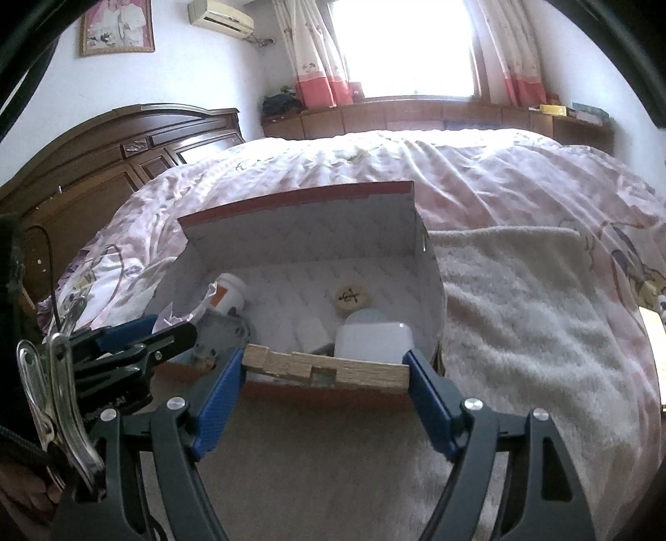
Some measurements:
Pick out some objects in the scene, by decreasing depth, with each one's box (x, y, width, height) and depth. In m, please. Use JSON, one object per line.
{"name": "cardboard box", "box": [146, 181, 299, 177], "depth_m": 0.289}
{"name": "white plastic container", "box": [210, 273, 38, 42], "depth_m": 0.235}
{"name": "round wooden piece", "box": [334, 284, 37, 31], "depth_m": 0.223}
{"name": "crumpled plastic wrapper", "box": [152, 282, 65, 51], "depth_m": 0.170}
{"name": "white plastic container", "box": [334, 322, 81, 41], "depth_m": 0.163}

